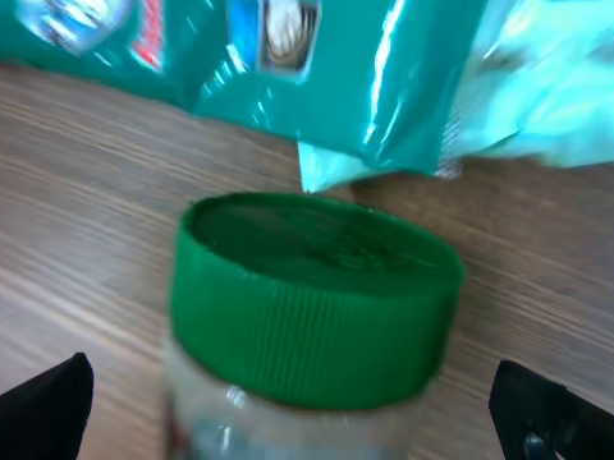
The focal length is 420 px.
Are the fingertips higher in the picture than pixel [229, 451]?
Yes.
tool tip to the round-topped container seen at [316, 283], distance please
That's about 36 mm.
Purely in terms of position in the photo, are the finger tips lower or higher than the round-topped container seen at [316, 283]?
The finger tips are lower in the photo.
